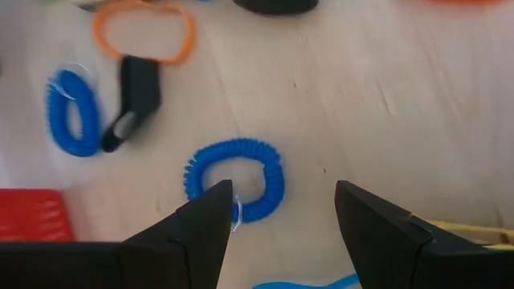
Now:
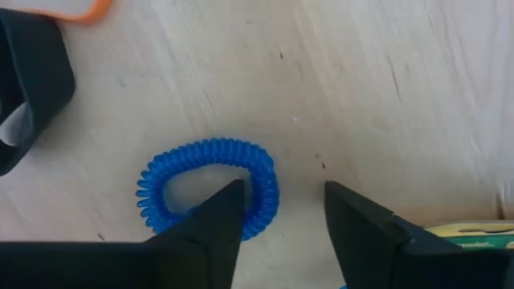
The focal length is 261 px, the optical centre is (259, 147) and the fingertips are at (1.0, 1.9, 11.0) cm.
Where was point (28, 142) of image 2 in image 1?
[127, 134]
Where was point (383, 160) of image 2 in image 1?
[376, 170]
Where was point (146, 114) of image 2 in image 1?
[200, 121]
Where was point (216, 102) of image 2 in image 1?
[246, 115]
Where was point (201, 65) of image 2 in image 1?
[239, 89]
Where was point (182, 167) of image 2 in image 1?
[216, 157]
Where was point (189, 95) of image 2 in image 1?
[229, 109]
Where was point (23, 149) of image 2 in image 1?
[123, 139]
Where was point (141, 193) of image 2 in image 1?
[187, 176]
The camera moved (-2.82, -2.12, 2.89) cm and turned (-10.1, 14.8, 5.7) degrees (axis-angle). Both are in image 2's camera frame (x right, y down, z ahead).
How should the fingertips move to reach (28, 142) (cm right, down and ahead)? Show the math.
Match in image 1: (127, 134)
Lens distortion: small
Without the rotation = (127, 134) rotated by (10.1, -14.8, -5.7) degrees = (19, 100)
Disparity in y = 100 − 142 = -42 px
Pixels from centre = 100 − 147 = -47 px
Depth = (focal length × move down − pixels from centre × move ahead) / disparity = (261 × (-2.12) − (-47) × 2.89) / (-42) = (-553.32 − (-135.83)) / (-42) = -417.49 / (-42) = 9.9 cm
Right of the camera = (x − centre x) × depth / focal length = (28 − 259) × 9.9 / 261 = -8.8 cm
Down from the camera = (y − centre y) × depth / focal length = (142 − 147) × 9.9 / 261 = -0.2 cm
Offset = (right, down, depth) − fingertips = (-8.8, -0.2, 9.9) − (1.0, 1.9, 11.0) = (-9.8, -2.1, -1.1) cm
Is that point where the fingertips would close? no
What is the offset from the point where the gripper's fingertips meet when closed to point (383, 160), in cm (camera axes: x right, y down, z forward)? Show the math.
Match in image 1: (376, 170)
Lens distortion: small
Without the rotation = (376, 170) rotated by (10.1, -14.8, -5.7) degrees = (301, 116)
Disparity in x = 301 − 383 = -82 px
Pixels from centre = 301 − 259 = 42 px
Depth = (focal length × move right − pixels from centre × move ahead) / disparity = (261 × (-2.82) − 42 × 2.89) / (-82) = (-736.02 − 121.38) / (-82) = -857.4 / (-82) = 10.5 cm
Right of the camera = (x − centre x) × depth / focal length = (383 − 259) × 10.5 / 261 = 5.0 cm
Down from the camera = (y − centre y) × depth / focal length = (160 − 147) × 10.5 / 261 = 0.5 cm
Offset = (right, down, depth) − fingertips = (5.0, 0.5, 10.5) − (1.0, 1.9, 11.0) = (4.0, -1.4, -0.5) cm
Is that point where the fingertips would close? maybe
